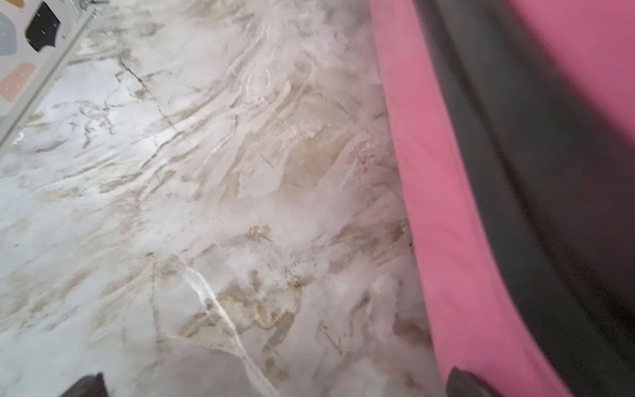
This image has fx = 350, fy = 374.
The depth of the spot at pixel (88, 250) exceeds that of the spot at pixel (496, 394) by 9 centimetres.
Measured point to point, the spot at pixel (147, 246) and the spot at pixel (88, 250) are 3 centimetres apart.
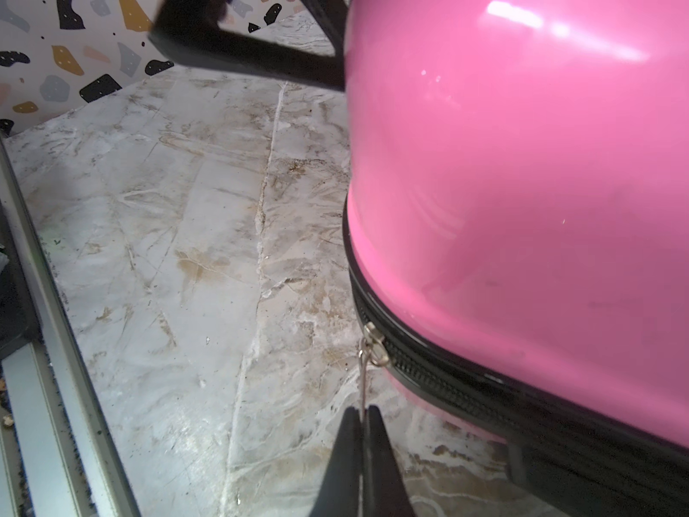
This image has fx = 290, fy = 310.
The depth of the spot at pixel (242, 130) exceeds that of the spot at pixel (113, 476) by 18 centimetres.
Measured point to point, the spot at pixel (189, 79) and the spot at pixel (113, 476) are 48 centimetres apart.
